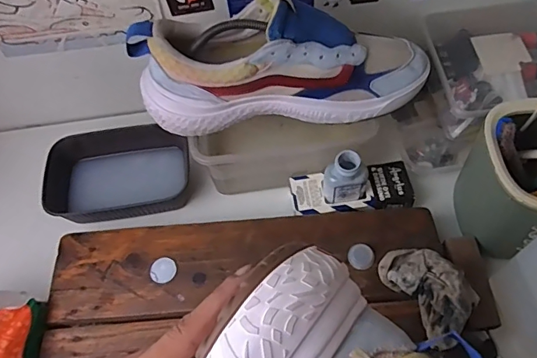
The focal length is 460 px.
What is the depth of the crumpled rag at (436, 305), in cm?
45.3
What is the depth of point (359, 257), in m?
0.48
